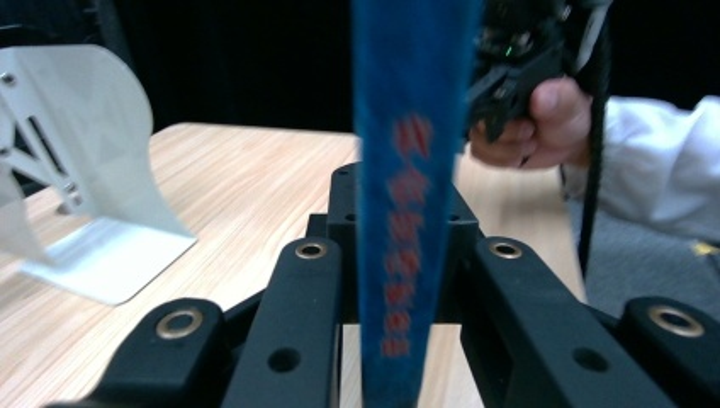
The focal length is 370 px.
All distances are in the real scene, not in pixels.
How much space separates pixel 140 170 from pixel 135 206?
50 millimetres

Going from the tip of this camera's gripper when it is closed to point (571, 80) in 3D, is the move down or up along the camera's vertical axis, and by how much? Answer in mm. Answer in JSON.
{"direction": "up", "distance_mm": 86}

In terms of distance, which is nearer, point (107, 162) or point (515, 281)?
point (515, 281)

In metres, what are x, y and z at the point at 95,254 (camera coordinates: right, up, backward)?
(-0.244, -0.046, -0.337)

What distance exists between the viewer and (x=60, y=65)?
0.964 feet

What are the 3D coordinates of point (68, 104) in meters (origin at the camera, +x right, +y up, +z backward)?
(-0.253, 0.087, -0.318)

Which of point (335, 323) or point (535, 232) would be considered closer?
point (335, 323)

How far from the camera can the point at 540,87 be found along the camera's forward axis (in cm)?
24.0

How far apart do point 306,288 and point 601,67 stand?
277 millimetres

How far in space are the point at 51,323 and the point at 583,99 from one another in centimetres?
42.0

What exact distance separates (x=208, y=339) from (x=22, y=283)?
373 millimetres

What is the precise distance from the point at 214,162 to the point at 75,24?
6.234 ft

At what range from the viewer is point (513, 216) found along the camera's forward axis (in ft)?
1.156

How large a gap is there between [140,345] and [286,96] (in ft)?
3.332

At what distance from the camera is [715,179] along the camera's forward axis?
10.99 inches

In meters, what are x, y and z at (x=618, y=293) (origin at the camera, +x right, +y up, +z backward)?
(0.760, -0.261, -1.074)

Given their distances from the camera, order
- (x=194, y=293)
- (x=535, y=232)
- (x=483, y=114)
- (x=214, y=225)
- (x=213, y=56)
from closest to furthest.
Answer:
1. (x=483, y=114)
2. (x=194, y=293)
3. (x=535, y=232)
4. (x=214, y=225)
5. (x=213, y=56)

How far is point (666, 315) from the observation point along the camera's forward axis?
0.198 ft

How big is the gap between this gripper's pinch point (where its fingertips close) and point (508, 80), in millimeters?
168

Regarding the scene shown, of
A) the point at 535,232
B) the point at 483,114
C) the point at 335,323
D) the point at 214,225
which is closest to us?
the point at 335,323

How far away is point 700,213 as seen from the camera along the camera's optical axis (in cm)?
29.8

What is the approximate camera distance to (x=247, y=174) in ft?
1.509

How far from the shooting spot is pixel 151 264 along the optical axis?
1.051ft

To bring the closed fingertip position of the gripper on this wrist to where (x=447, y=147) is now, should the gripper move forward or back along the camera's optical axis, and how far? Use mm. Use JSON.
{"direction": "back", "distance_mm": 64}

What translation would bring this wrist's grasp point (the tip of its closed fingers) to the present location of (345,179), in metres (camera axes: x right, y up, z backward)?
(-0.014, 0.010, -0.003)

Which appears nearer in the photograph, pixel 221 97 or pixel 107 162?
pixel 107 162

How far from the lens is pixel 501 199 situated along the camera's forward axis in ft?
1.240
